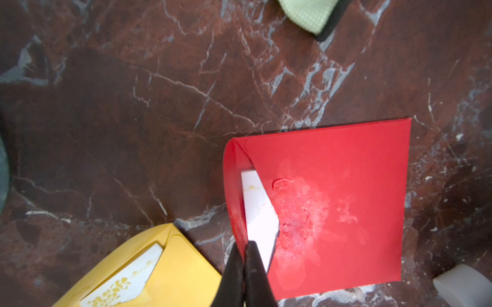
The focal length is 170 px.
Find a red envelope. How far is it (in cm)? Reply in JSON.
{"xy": [332, 173], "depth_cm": 11.0}
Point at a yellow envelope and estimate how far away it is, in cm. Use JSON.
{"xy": [183, 280], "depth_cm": 12.0}
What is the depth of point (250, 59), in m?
0.10
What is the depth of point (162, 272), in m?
0.12
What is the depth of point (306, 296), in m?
0.13
